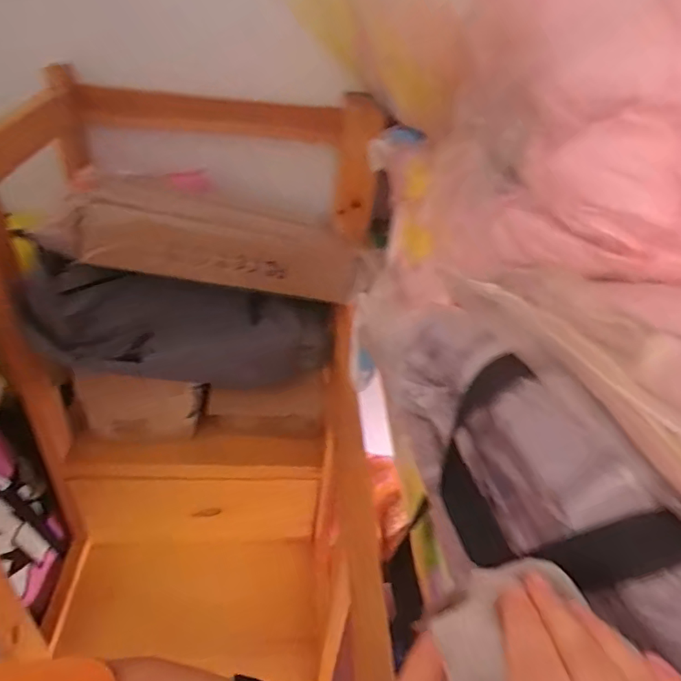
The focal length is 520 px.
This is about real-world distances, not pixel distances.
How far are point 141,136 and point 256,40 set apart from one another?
25.0cm

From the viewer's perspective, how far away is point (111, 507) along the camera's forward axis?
98.0 cm

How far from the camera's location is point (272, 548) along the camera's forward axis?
1.086 meters

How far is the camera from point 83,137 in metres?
0.871

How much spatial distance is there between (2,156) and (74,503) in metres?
0.625

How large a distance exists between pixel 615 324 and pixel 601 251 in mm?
61

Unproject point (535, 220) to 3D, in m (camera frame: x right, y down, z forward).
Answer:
(0.153, -0.094, 0.406)

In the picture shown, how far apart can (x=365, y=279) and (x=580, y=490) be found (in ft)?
1.929

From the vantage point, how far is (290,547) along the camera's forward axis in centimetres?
109.1

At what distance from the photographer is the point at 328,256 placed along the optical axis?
82.2 centimetres

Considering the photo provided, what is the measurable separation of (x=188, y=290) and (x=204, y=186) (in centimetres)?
21.7

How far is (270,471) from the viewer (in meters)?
0.972

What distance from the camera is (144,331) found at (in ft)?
2.499

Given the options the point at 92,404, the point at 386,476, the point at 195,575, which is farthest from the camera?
the point at 386,476

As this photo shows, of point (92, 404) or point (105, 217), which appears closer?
point (105, 217)

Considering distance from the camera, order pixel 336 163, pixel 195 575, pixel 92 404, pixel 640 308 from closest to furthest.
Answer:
pixel 640 308 < pixel 92 404 < pixel 336 163 < pixel 195 575

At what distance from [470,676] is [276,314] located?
2.128ft

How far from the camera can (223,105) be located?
0.830m

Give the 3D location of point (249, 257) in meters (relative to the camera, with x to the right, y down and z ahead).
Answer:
(-0.135, -0.123, 0.768)

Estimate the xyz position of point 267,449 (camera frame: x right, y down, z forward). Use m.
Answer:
(-0.143, 0.214, 1.015)

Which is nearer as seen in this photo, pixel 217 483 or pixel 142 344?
pixel 142 344

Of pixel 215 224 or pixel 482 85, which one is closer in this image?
pixel 482 85

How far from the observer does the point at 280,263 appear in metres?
0.793
